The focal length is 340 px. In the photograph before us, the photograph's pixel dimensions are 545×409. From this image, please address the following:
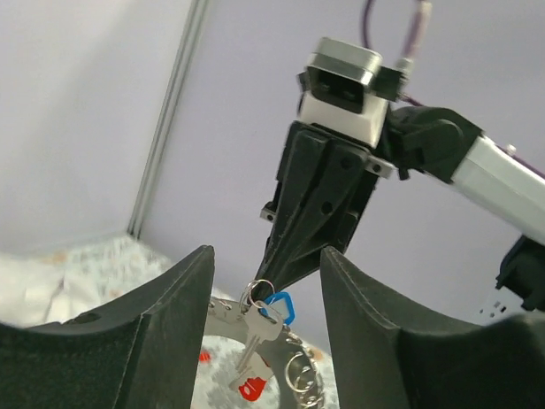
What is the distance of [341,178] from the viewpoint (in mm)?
229

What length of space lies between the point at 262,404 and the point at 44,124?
64.0 centimetres

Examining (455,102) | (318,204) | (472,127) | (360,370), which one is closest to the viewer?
(360,370)

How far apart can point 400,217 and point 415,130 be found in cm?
47.7

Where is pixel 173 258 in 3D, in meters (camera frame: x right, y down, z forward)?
(-0.271, 0.149, 0.943)

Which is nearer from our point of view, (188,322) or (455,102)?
(188,322)

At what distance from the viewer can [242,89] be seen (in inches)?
33.35

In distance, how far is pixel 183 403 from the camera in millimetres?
101

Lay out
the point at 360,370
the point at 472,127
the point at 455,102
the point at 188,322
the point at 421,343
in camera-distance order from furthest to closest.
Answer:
1. the point at 455,102
2. the point at 472,127
3. the point at 188,322
4. the point at 360,370
5. the point at 421,343

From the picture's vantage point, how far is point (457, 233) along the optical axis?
27.79 inches

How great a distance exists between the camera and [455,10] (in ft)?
2.182

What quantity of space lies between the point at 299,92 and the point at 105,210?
22.28 inches

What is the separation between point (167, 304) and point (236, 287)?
0.842m

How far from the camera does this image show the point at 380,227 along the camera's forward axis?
76.0 centimetres

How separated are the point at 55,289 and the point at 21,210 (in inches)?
9.08

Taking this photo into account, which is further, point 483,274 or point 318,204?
point 483,274

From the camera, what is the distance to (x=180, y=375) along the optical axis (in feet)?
0.320

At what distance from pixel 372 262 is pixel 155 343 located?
74.8cm

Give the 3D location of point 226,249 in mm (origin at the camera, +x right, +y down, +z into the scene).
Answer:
(-119, 117, 903)

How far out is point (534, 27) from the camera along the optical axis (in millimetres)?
625

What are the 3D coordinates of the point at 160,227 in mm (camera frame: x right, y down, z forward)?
(-317, 66, 975)

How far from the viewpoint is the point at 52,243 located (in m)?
0.771

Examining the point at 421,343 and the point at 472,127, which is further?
the point at 472,127
